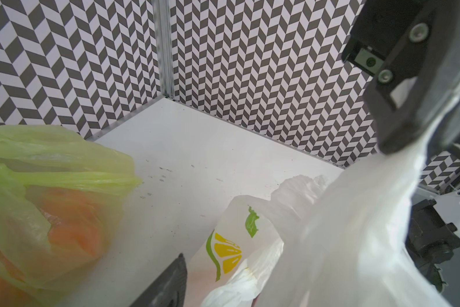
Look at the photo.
Question: Estimate the distance between the camera and the yellow-green bag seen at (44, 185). Report lengths in cm.
Answer: about 22.4 cm

Question: How far is the yellow-green bag laterally from where the fingertips are, in cm?
Answer: left: 24.1 cm

